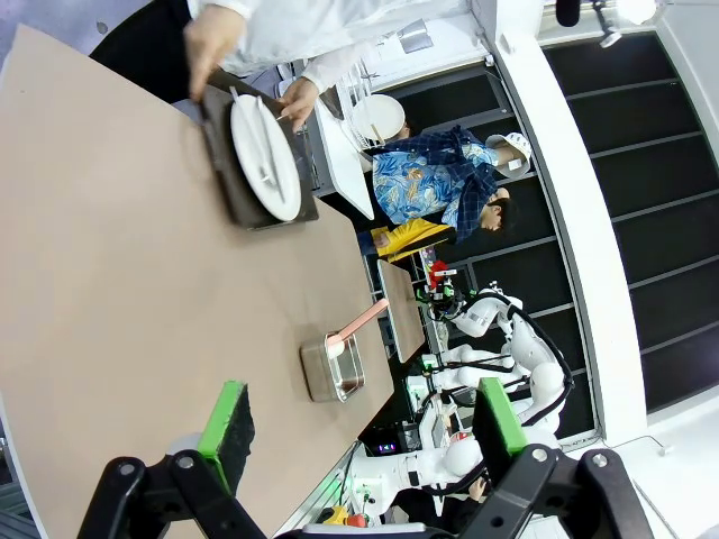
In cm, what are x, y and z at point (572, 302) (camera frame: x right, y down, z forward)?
(240.4, 30.0, 416.5)

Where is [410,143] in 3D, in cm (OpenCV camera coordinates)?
(27.6, -70.1, 207.3)

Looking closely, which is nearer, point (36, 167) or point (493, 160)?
point (36, 167)

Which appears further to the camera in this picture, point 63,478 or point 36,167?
point 36,167

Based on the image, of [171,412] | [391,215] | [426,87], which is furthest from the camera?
[426,87]

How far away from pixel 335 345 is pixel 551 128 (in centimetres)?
427.9

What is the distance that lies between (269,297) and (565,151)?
4.303 meters

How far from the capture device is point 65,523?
0.209 m

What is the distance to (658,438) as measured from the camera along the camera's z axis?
10.498ft

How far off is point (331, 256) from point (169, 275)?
62.2 cm

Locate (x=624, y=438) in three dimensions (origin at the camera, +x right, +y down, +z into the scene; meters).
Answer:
(2.939, 1.798, 3.602)

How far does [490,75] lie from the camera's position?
4331 millimetres

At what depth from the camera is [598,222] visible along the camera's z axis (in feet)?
12.562

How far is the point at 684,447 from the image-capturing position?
9.118 ft

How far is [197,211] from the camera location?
50.9 cm

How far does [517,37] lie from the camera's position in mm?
4019

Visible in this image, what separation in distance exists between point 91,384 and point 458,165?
6.346 ft

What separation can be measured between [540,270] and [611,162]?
1479mm

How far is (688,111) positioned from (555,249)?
2469mm

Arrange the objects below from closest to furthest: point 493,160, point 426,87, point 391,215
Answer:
point 493,160
point 391,215
point 426,87

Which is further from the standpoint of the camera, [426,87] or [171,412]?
[426,87]

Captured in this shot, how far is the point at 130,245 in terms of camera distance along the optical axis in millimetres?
376

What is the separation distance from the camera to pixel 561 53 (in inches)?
153.73
